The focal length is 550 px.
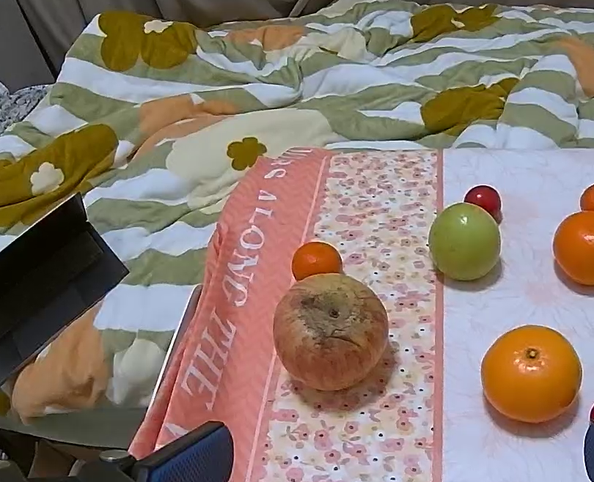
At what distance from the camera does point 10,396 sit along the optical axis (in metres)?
0.75

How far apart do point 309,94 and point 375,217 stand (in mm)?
697

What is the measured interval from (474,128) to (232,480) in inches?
26.32

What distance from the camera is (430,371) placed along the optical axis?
1.104ft

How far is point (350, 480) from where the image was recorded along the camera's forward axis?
294mm

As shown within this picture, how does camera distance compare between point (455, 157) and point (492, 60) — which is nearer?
point (455, 157)

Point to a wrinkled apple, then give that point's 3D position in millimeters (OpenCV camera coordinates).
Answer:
(331, 332), at (19, 52, 308)

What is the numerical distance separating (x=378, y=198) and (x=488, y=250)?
0.14 metres

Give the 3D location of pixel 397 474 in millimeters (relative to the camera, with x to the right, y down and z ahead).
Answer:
(55, 133, 289)

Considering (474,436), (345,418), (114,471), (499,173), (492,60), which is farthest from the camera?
(492,60)

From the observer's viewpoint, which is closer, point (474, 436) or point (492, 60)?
point (474, 436)

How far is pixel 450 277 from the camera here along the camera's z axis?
383mm

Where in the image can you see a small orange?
(317, 261)

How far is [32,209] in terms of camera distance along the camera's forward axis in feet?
3.13

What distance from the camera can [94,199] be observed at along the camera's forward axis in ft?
3.16

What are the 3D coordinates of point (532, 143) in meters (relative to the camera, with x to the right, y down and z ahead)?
(0.341, -0.151, 0.750)

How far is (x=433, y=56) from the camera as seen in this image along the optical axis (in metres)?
1.10

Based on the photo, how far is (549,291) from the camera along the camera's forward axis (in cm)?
36.3

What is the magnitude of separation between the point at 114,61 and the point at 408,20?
0.70 meters
